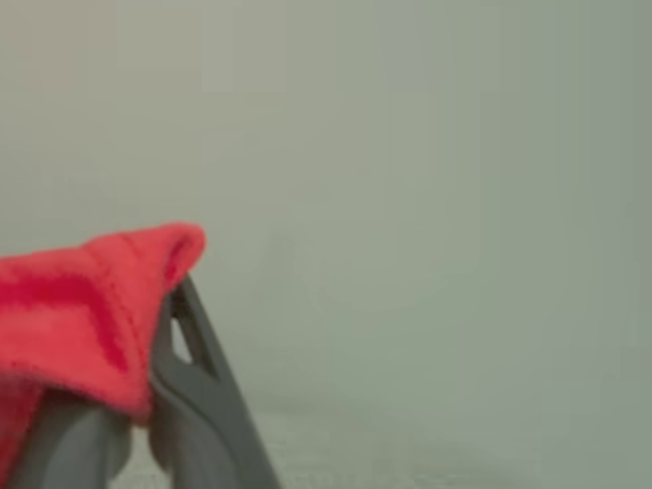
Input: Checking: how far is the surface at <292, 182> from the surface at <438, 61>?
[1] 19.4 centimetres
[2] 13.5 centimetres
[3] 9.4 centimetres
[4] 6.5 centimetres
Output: [2]
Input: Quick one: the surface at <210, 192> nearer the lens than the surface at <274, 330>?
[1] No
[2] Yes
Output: [2]
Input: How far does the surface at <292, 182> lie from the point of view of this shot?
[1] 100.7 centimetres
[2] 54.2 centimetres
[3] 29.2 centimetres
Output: [2]
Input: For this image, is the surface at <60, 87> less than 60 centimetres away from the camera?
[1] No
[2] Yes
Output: [2]
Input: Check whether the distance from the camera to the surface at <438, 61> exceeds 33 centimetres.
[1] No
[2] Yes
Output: [2]
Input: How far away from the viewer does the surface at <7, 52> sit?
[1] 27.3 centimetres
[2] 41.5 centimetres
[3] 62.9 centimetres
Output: [2]
